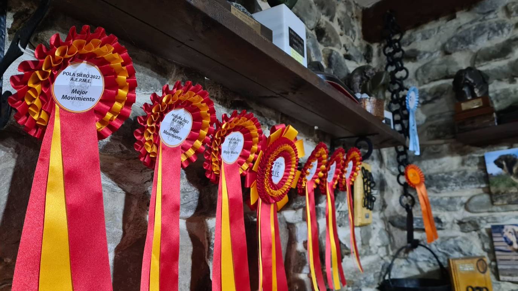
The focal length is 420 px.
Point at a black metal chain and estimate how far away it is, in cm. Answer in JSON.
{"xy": [399, 110], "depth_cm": 167.9}
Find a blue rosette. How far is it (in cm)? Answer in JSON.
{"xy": [412, 119], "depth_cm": 160.7}
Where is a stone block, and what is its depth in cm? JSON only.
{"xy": [478, 35], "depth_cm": 166.7}
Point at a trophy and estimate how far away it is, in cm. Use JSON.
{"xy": [472, 101], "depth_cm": 156.4}
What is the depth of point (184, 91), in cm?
78.2
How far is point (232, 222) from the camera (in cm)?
85.7
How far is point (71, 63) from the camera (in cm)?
67.7
